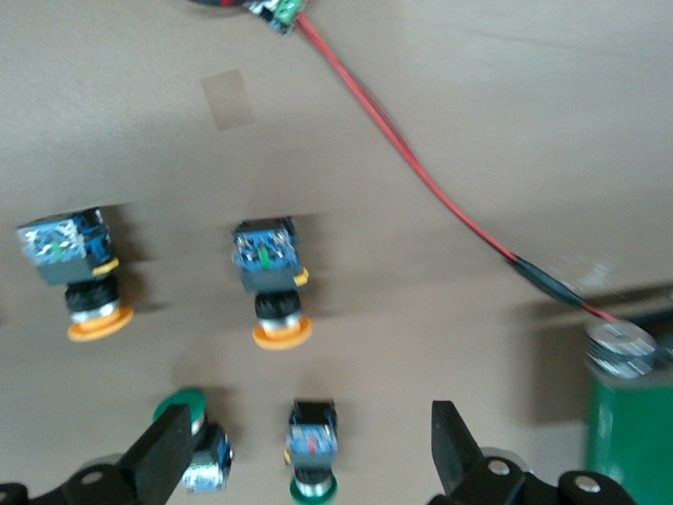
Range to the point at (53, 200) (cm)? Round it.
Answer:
26 cm.
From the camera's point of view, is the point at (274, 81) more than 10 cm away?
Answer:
Yep.
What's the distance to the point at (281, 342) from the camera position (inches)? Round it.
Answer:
10 in.
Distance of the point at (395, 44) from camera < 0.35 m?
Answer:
Yep.
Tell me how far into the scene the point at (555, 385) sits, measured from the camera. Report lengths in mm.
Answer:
308 mm.
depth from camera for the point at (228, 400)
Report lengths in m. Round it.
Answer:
0.32 m.
